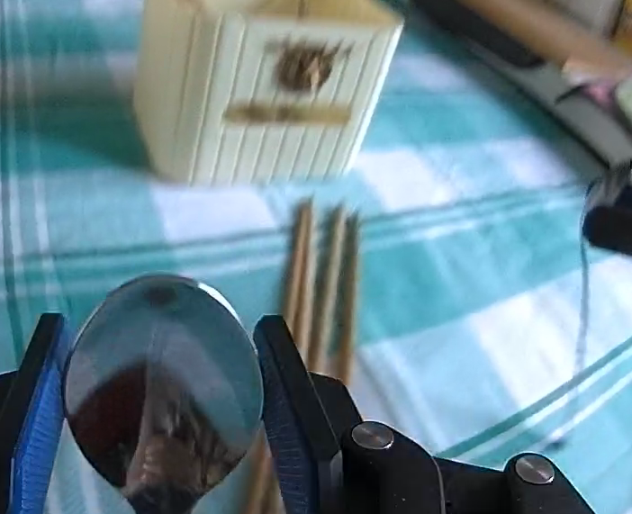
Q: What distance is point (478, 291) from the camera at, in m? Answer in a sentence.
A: From the lens, point (478, 291) is about 0.381 m away.
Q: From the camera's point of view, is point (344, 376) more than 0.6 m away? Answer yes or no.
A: No
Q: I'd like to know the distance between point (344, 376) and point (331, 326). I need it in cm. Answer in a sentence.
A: Taking depth into account, point (344, 376) and point (331, 326) are 3.5 cm apart.
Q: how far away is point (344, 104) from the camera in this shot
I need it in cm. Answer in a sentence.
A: The z-distance from the camera to point (344, 104) is 37.0 cm.
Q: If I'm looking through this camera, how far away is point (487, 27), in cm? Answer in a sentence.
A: Along the camera's viewing axis, point (487, 27) is 69.0 cm out.
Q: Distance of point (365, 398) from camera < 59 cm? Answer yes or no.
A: Yes
